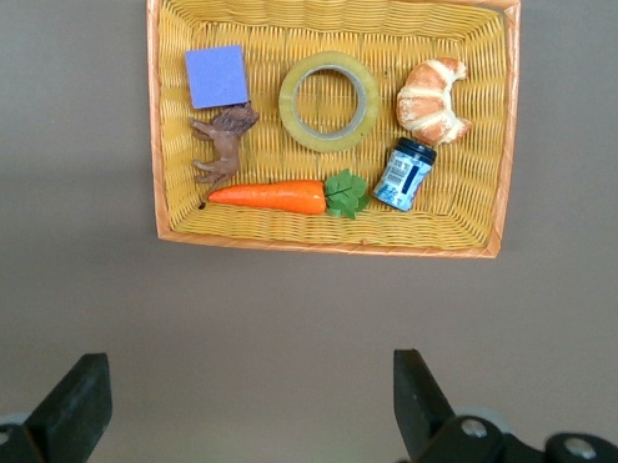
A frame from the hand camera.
Input: Which side of the purple cube at (x=216, y=75) needs a block so the croissant at (x=425, y=112) can't slide sideways into it, right or left, from the camera's view?
Output: Right
Input: Which half of the frame is the worse place to drop a tool that must not touch the croissant at (x=425, y=112), left or right?
Output: Right
Input: If a bug swapped left and right in a detector, which object would it wrongly call the right one, the tape at (x=345, y=137) or the purple cube at (x=216, y=75)?
Output: The purple cube
